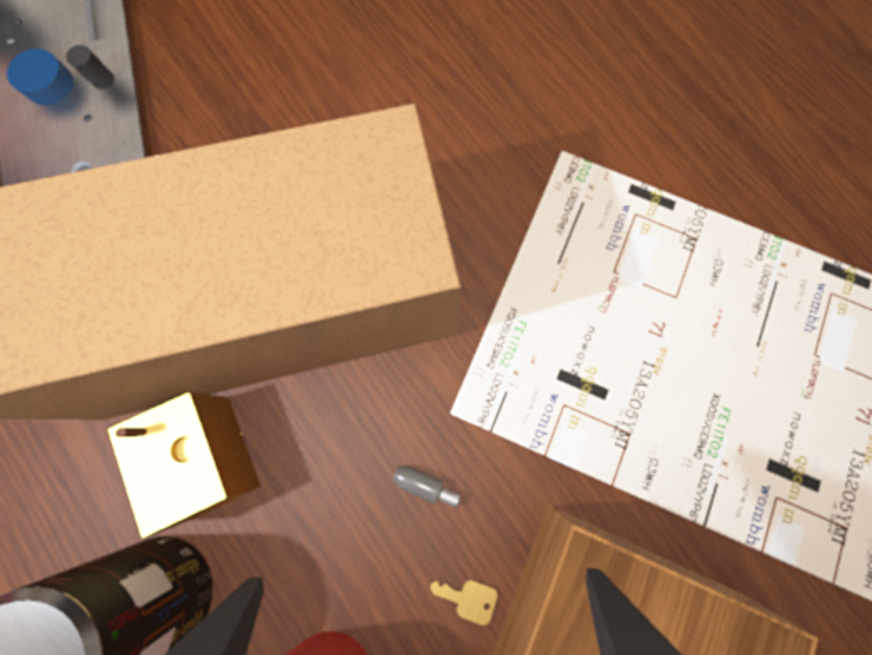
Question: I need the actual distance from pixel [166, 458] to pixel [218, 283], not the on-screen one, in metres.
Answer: 0.13

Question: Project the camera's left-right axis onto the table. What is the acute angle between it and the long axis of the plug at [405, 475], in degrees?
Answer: 24

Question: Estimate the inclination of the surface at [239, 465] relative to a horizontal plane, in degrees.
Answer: 90

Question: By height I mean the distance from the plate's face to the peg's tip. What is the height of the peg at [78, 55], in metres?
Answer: 0.03

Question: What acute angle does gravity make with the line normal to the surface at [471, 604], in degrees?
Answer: 0

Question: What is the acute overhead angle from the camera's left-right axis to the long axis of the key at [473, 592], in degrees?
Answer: 19

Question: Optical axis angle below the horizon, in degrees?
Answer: 81

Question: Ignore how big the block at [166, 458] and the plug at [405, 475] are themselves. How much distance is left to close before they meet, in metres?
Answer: 0.08

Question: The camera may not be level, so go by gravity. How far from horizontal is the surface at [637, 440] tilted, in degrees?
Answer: 0

